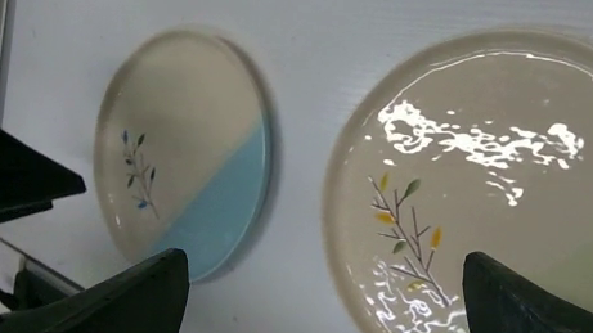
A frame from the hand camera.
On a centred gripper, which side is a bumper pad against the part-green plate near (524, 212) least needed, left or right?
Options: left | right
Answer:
left
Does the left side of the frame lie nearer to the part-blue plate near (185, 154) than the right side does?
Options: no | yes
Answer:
yes
